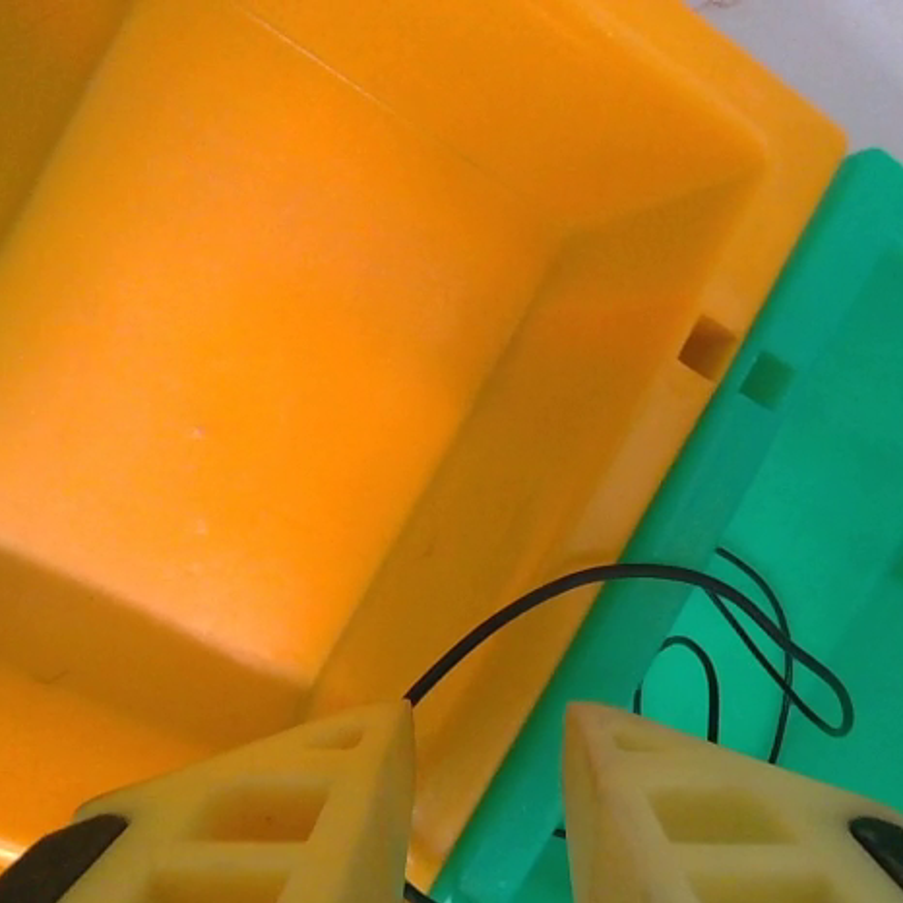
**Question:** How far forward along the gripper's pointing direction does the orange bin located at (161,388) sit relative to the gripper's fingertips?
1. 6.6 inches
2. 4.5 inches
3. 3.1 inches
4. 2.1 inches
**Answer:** 3

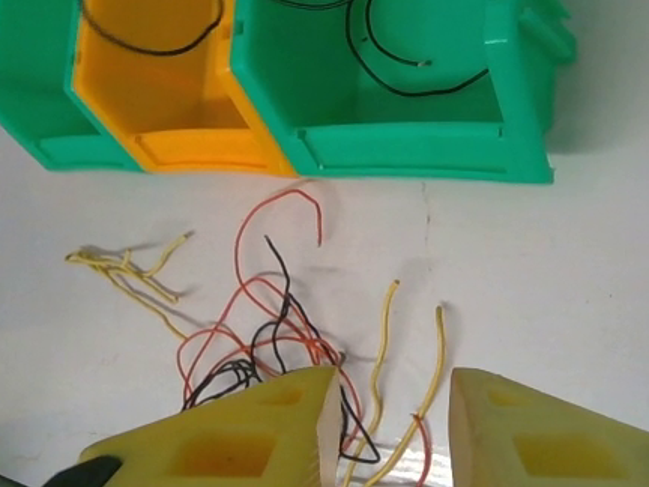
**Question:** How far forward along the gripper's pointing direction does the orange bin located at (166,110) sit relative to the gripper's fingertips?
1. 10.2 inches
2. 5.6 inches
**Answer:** 1

